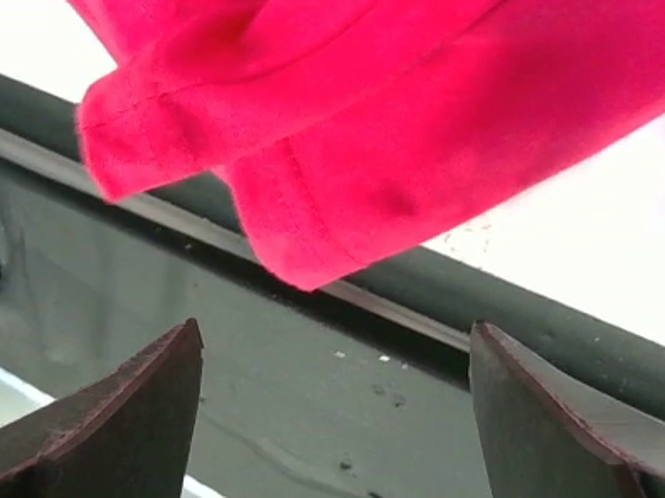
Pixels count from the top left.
how far left or right do the fingers have to go to be in line with the red cloth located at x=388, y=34

right: 1.1 cm

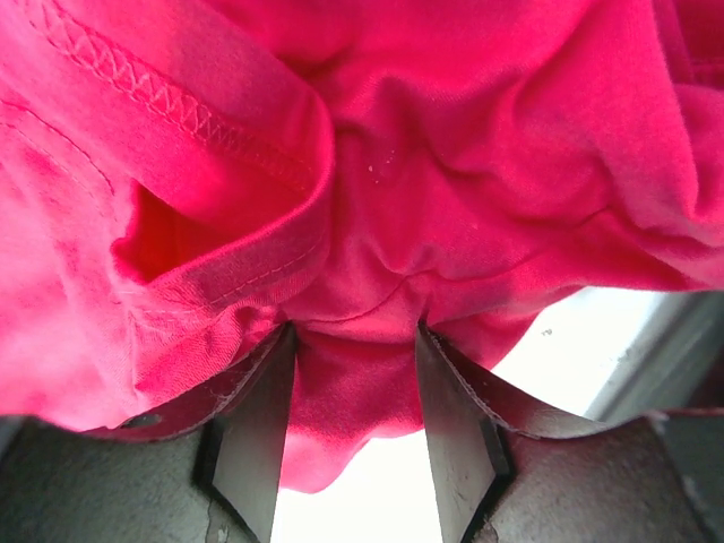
how far left or right do the fingers have to go to be in line with the red cloth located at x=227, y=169

left: 2.9 cm

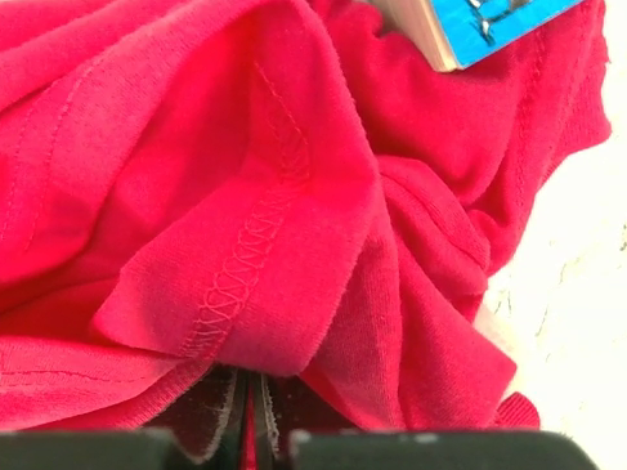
how far left or right do the fingers have to go to be in line with the blue illustrated book

right: 3.9 cm

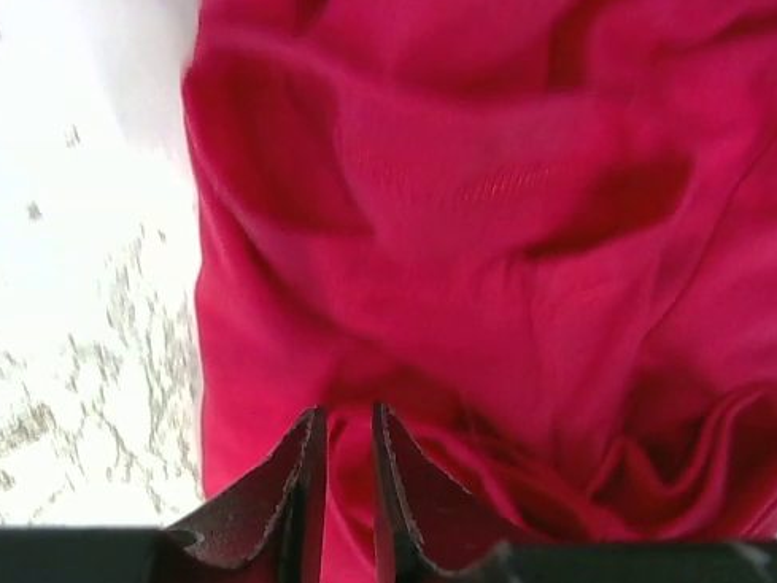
how far left or right do the fingers have to go to be in line with the red cloth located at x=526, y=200

right: 4.2 cm

